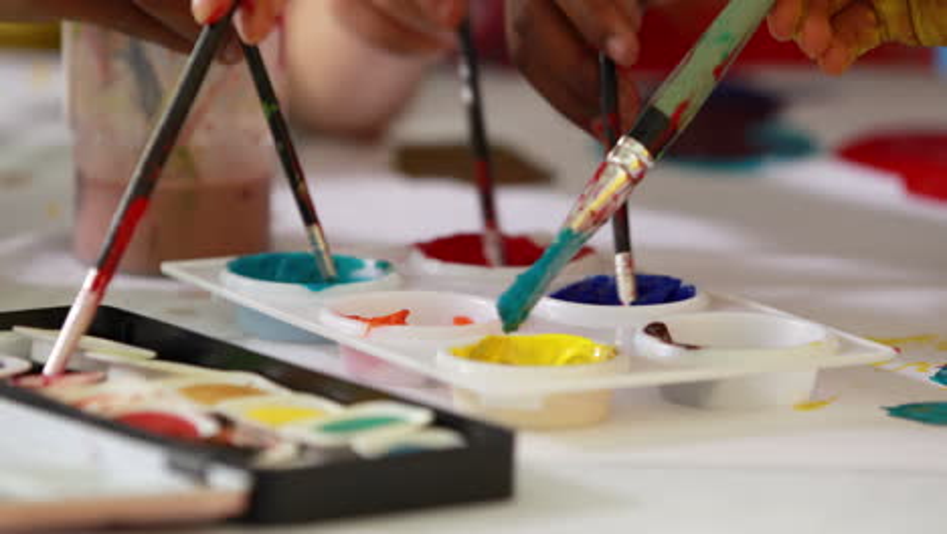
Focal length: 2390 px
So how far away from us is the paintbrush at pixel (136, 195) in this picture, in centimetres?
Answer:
about 54.3 cm
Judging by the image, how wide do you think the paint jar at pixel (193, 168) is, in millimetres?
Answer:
about 78 mm
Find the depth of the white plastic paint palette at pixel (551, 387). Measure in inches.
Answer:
about 20.8 in
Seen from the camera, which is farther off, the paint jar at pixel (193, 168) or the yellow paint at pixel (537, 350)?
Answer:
the paint jar
